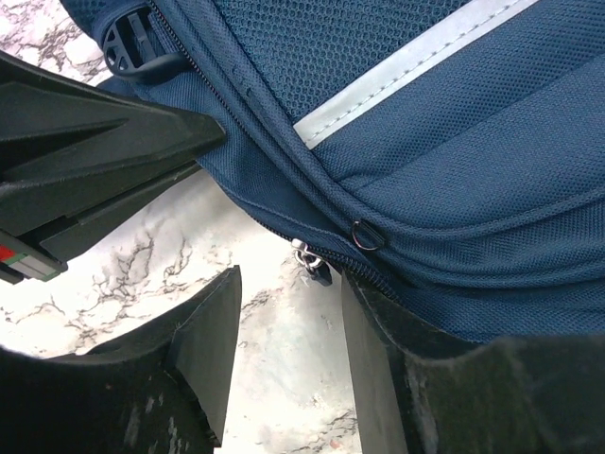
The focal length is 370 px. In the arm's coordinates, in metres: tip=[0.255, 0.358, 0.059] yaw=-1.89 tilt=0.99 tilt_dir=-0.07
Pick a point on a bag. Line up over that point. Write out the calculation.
Bag: at (419, 139)
Going straight down, the gripper lands at: (321, 273)
Gap right in the picture ≈ 0.054 m
Gap up in the picture ≈ 0.041 m
Picture right, in the arm's axes = (cos(yaw), sin(yaw)) = (cos(-1.89), sin(-1.89)) = (-0.314, -0.949)
Picture up, in the arm's axes = (-sin(yaw), cos(yaw)) = (0.949, -0.314)
Move = gap right * picture right + gap up * picture up = 0.054 * (-0.314, -0.949) + 0.041 * (0.949, -0.314) = (0.022, -0.064) m
Goal = tip + move = (0.255, 0.358) + (0.022, -0.064) = (0.277, 0.294) m
Distance to move = sqrt(0.022^2 + (-0.064)^2) = 0.068 m
Lined up already (within 0.02 m)? 0.068 >= 0.02, so no
